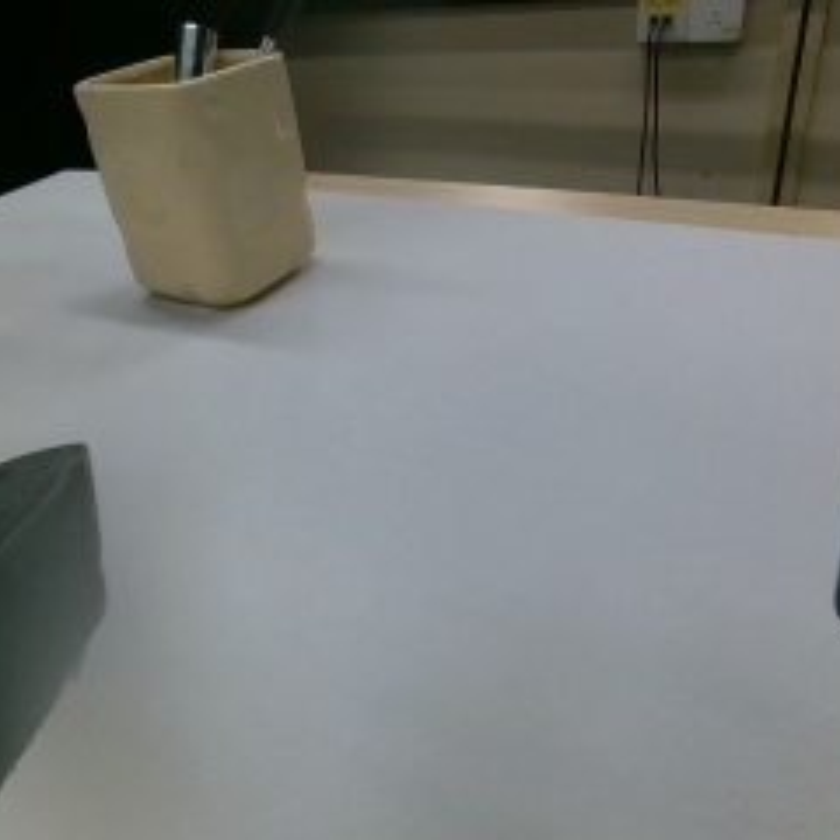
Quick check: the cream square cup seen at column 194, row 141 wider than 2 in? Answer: yep
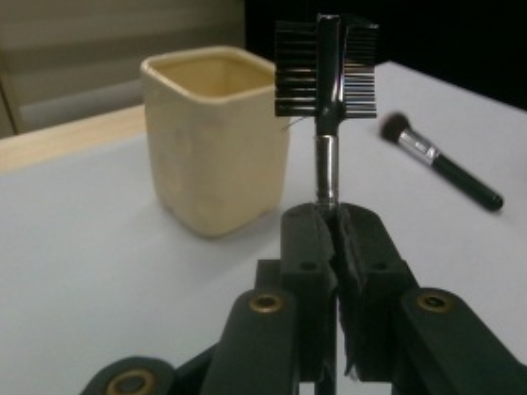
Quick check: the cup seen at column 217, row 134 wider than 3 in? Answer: yep
